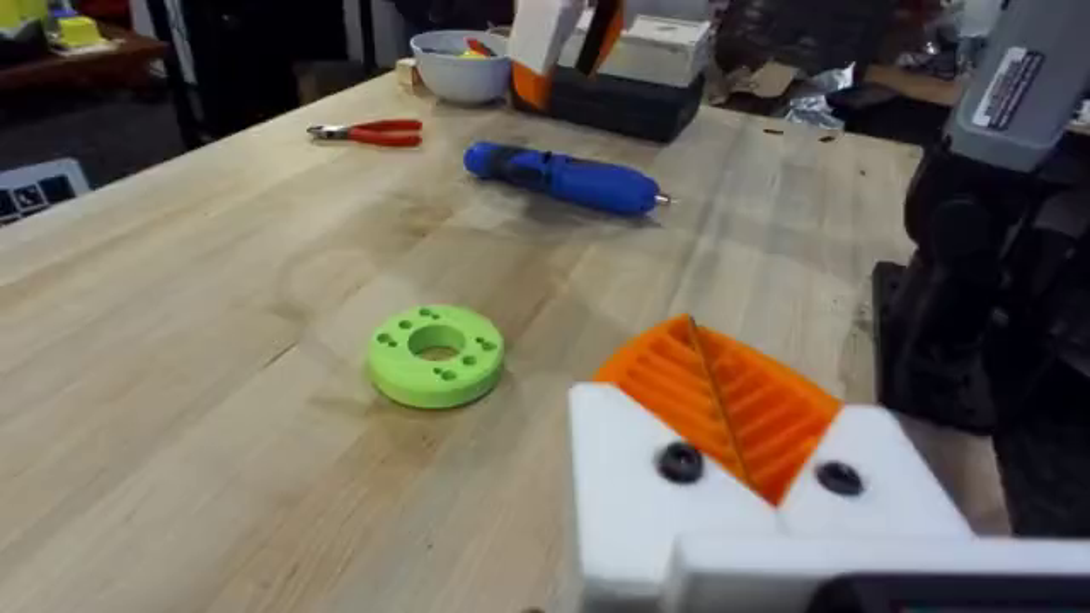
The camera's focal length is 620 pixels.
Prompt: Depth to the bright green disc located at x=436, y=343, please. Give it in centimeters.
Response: Depth: 42.9 centimeters.

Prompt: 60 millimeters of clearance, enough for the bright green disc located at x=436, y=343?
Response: nope

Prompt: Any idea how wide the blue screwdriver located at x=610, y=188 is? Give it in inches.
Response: About 1.6 inches across.

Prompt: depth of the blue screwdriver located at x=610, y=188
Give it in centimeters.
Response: I'd estimate 59.5 centimeters.

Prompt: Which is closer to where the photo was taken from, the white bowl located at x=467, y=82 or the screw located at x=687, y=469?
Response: The screw, I think.

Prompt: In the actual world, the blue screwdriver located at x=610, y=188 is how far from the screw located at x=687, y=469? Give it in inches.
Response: About 20.2 inches apart.

